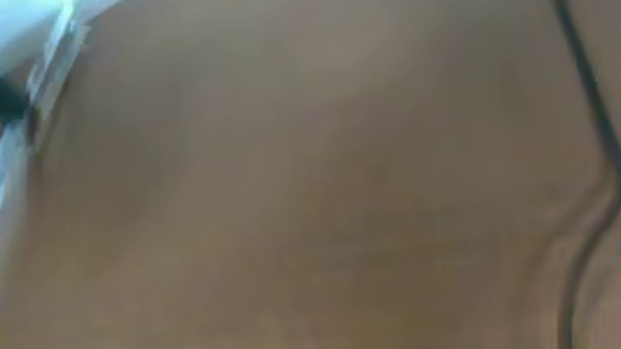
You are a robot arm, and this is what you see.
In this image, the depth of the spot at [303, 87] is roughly 21.0 inches.
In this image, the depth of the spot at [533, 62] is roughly 17.0 inches.
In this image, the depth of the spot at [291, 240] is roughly 18.8 inches.
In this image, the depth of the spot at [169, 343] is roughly 19.6 inches.
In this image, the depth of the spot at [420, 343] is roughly 15.6 inches.
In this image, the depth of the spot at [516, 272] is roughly 15.1 inches.
